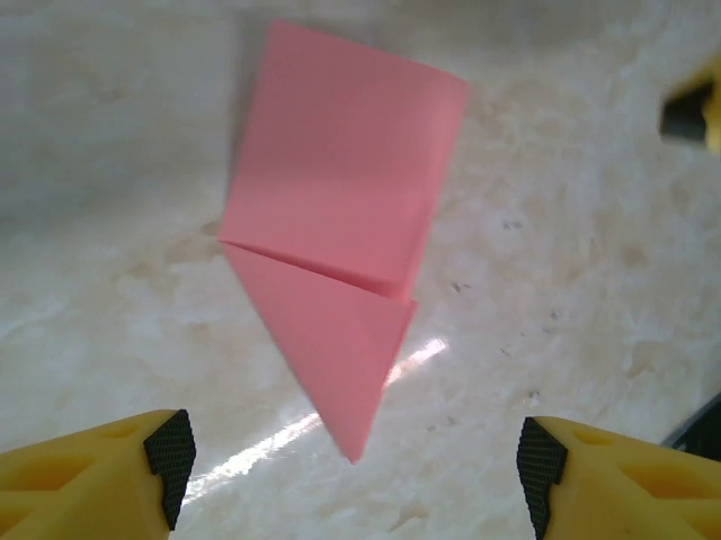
What's the depth to the point at column 701, row 216?

The point at column 701, row 216 sits about 35.2 centimetres away.

What's the depth to the paper located at column 338, row 214?

The paper located at column 338, row 214 sits about 20.9 centimetres away.

What's the depth to the point at column 566, row 87?

The point at column 566, row 87 sits about 28.9 centimetres away.

What's the depth to the point at column 662, row 467?

The point at column 662, row 467 sits about 7.0 centimetres away.

What's the depth to the point at column 597, row 16?

The point at column 597, row 16 sits about 29.8 centimetres away.

What's the depth to the point at column 649, row 50?

The point at column 649, row 50 sits about 31.9 centimetres away.

Which is the far one, the point at column 122, row 335 or the point at column 537, row 68?

The point at column 537, row 68 lies farther out.

